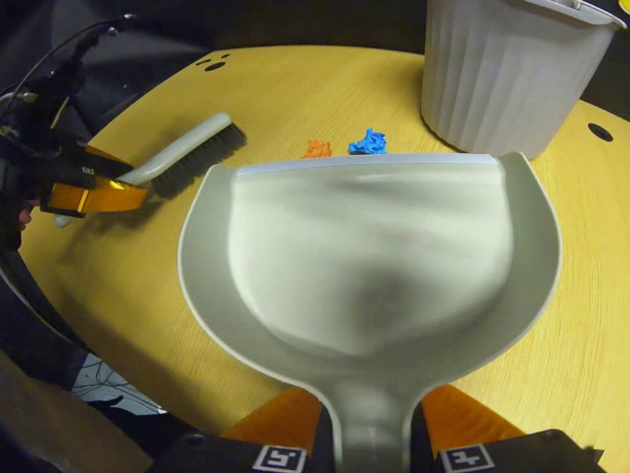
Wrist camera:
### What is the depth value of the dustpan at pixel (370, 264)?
6.6 inches

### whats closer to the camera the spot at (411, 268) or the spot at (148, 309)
The spot at (411, 268)

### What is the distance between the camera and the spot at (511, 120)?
9.9 inches

